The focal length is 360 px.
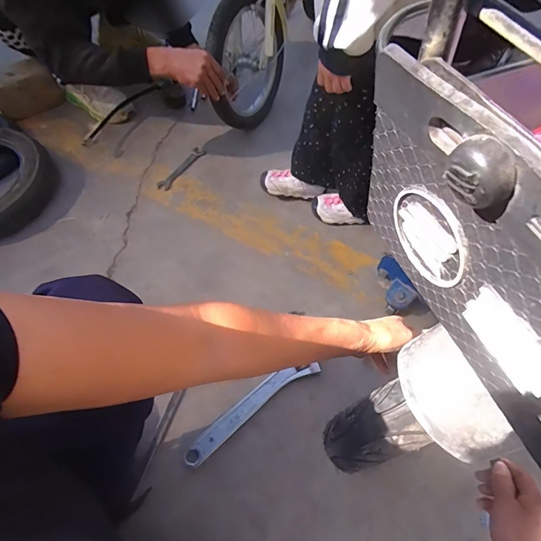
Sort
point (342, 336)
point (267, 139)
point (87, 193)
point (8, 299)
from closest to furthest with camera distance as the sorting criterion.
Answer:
point (8, 299) → point (342, 336) → point (87, 193) → point (267, 139)

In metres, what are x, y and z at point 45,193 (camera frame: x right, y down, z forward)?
(-0.569, -0.194, 0.940)

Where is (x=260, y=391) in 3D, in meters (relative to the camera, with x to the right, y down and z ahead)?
(-0.020, 0.238, 0.700)

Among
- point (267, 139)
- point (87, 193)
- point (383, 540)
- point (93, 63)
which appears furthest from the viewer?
point (267, 139)

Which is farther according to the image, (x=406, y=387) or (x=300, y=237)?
(x=300, y=237)

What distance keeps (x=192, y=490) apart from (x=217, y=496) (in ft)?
0.145

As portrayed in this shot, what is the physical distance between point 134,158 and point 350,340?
0.878 m

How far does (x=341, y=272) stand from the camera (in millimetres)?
851

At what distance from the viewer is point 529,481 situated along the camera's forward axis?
0.417 m

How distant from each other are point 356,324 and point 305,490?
340mm

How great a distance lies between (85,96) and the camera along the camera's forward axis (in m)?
1.043

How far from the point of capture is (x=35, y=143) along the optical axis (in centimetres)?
93.2

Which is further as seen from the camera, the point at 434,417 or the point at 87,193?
the point at 87,193

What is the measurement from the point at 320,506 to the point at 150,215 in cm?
74.9

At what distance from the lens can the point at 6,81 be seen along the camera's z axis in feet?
3.344

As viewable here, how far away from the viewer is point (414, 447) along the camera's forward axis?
0.352m

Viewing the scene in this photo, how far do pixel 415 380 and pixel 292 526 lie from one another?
16.61 inches

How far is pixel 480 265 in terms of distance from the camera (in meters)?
0.101

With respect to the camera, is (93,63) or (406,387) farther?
(93,63)

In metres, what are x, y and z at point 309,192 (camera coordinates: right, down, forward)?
(0.102, -0.200, 0.947)

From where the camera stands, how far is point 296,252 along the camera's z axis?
0.885m

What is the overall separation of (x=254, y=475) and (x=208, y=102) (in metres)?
1.052

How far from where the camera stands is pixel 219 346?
36.1cm
